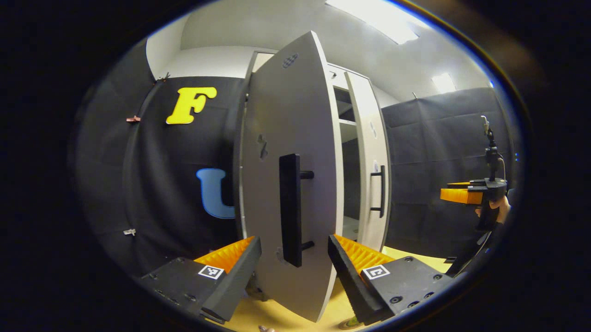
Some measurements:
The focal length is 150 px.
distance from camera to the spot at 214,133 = 0.725 metres.
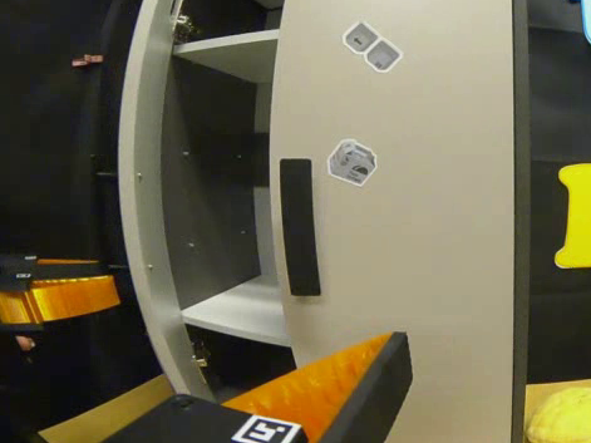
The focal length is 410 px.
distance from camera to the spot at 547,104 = 0.824 metres.
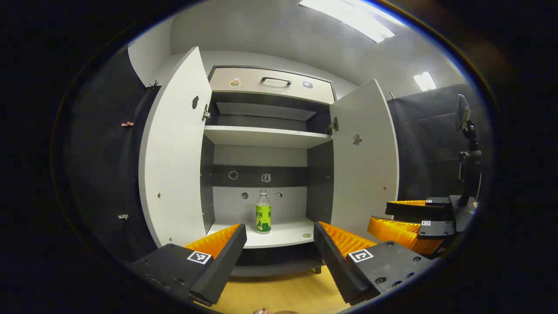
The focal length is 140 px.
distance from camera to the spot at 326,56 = 1.339 metres.
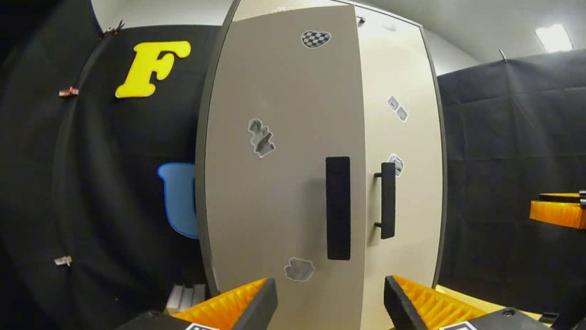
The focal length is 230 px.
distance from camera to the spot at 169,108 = 0.761 metres.
